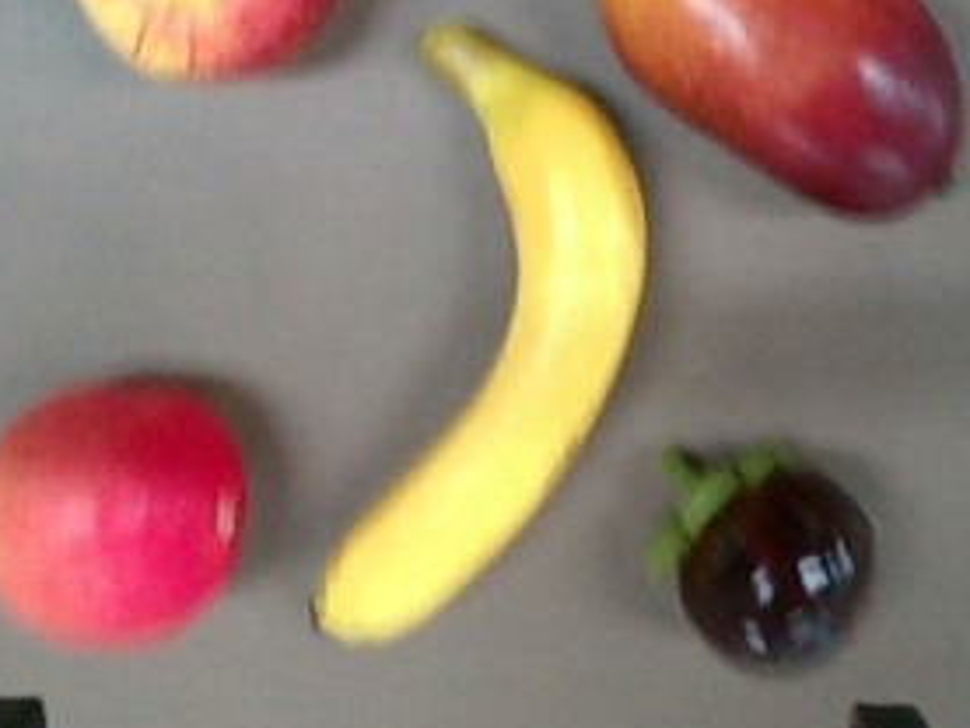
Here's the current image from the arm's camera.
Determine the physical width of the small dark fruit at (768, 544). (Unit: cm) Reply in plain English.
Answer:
A gripper closing on the small dark fruit at (768, 544) needs an opening of about 6.4 cm.
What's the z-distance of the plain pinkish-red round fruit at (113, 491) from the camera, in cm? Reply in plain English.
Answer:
The plain pinkish-red round fruit at (113, 491) lies at roughly 37.6 cm from the camera.
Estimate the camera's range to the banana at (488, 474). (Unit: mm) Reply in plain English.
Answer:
The depth of the banana at (488, 474) is 398 mm.
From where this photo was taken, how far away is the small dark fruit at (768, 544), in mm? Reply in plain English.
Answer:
The z-distance from the camera to the small dark fruit at (768, 544) is 384 mm.
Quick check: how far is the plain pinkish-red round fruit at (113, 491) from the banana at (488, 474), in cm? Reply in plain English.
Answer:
The real-world distance between the plain pinkish-red round fruit at (113, 491) and the banana at (488, 474) is approximately 10.6 cm.
